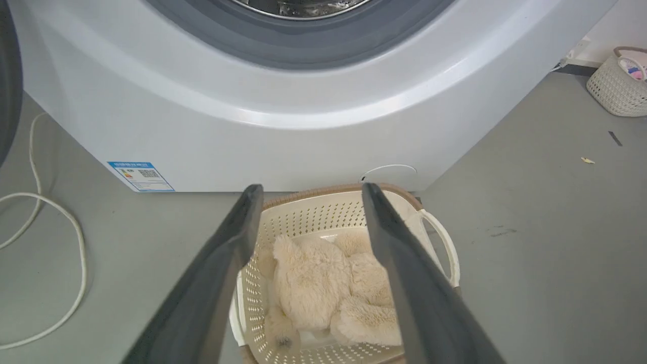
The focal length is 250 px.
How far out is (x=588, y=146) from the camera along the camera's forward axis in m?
0.737

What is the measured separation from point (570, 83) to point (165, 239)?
1.416 m

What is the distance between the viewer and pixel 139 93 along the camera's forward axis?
10.88 inches

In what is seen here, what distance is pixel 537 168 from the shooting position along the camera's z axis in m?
0.670

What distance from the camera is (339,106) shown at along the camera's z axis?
1.089 feet

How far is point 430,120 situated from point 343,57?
0.154 metres

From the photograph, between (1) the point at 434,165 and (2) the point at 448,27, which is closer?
(2) the point at 448,27

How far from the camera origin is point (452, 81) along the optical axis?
0.288 m

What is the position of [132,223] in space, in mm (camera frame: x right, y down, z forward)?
(-366, 94, 480)

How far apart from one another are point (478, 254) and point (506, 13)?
0.473 m

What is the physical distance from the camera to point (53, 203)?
1.552ft

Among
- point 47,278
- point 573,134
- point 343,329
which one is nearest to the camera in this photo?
point 343,329

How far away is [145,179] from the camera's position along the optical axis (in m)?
0.440

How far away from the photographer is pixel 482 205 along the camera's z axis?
593 mm

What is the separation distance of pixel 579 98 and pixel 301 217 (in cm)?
113.5

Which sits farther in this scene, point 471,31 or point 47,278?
point 47,278

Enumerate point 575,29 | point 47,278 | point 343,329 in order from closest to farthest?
point 575,29
point 343,329
point 47,278

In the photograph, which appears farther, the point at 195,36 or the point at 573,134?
the point at 573,134

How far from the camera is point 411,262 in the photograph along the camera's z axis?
2.60 inches

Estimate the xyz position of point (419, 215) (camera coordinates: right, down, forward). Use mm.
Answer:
(161, 64, 395)

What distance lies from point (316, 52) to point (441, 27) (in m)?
0.133

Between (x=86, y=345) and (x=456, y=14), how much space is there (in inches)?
26.97

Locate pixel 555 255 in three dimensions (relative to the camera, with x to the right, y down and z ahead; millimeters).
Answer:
(550, 185, 545)
